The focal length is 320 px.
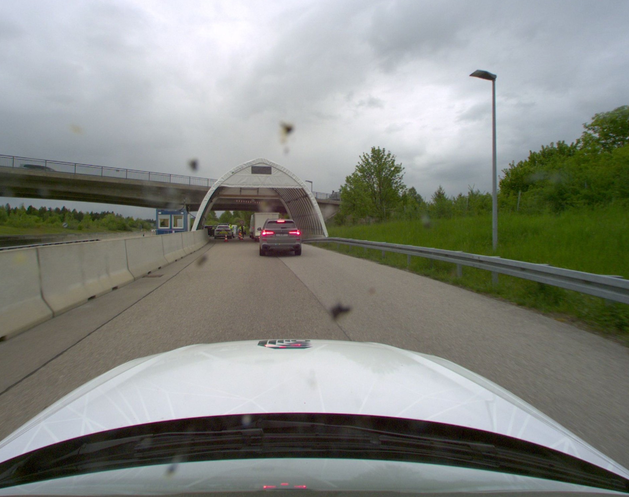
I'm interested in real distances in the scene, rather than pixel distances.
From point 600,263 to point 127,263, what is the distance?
37.0ft

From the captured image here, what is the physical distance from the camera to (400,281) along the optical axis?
8387mm

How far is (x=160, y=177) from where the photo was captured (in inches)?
1426

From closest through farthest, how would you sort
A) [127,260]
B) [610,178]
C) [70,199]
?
1. [127,260]
2. [610,178]
3. [70,199]

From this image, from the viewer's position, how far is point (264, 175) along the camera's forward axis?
81.5 feet

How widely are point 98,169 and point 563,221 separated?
38069 millimetres

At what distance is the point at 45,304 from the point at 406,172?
41.1 m

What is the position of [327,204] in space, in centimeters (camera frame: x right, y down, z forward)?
(208, -781, 5737)

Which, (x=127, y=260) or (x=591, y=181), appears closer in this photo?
(x=127, y=260)

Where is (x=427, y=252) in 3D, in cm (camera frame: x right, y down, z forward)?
(327, 9, 1004)

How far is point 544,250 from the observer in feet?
30.5

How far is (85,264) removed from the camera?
629 centimetres

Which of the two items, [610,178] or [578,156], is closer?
[610,178]

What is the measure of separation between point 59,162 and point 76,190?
3620mm

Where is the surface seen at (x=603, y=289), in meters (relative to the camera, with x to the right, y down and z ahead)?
(3.80, 0.51, 4.82)

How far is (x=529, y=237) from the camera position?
10559mm

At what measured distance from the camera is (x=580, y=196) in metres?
15.1

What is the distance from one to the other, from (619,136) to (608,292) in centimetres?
2295

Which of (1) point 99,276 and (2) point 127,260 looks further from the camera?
(2) point 127,260

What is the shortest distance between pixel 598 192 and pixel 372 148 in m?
28.2

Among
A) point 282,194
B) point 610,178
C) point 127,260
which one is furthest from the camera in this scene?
point 282,194

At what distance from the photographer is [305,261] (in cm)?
1239

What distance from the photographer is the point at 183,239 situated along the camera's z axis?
15469 mm
